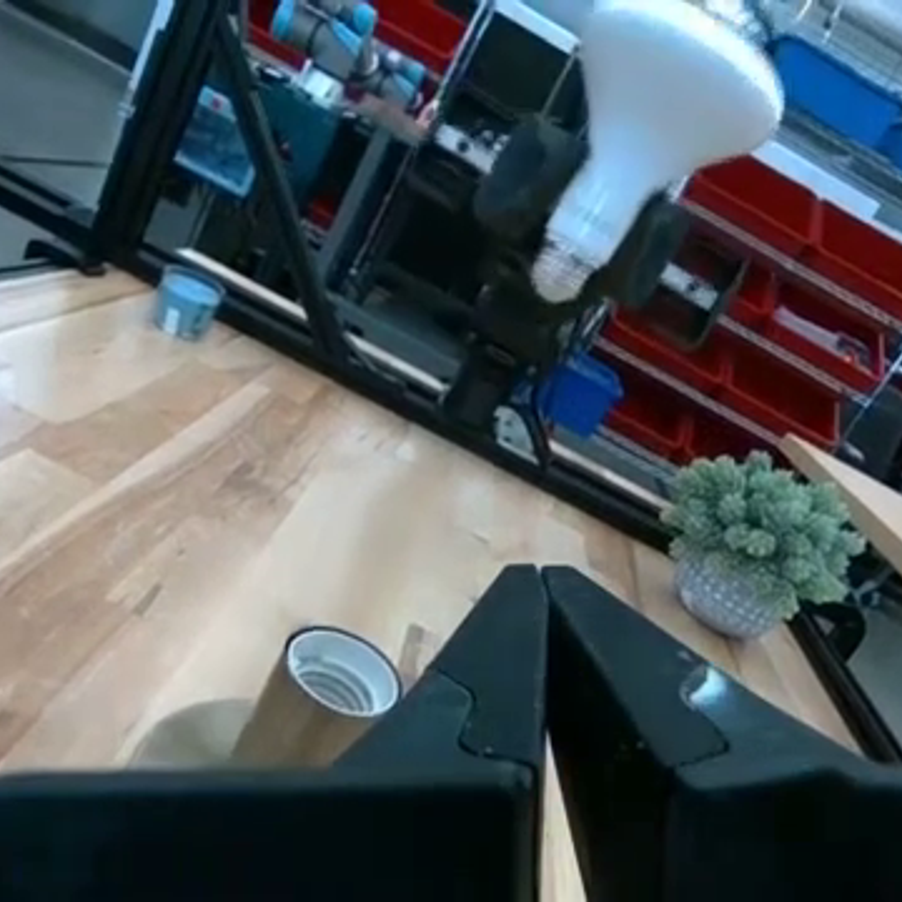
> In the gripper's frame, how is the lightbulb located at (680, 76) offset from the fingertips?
70 mm to the right, 82 mm up, 241 mm forward.
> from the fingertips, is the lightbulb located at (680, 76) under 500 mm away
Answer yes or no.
Yes.
